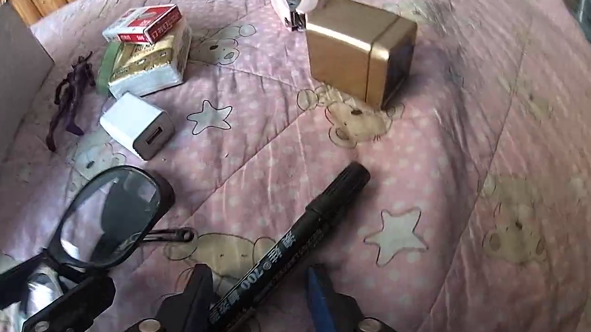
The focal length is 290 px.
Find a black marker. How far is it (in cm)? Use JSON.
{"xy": [322, 215], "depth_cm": 12.2}
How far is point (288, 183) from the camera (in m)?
0.144
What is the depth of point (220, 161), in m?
0.156
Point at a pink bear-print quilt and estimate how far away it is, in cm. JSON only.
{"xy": [487, 229], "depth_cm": 11.4}
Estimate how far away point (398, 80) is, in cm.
14.3
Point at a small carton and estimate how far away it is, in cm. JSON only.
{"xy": [146, 23], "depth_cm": 17.1}
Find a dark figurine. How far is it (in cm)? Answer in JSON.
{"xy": [81, 76], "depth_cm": 21.3}
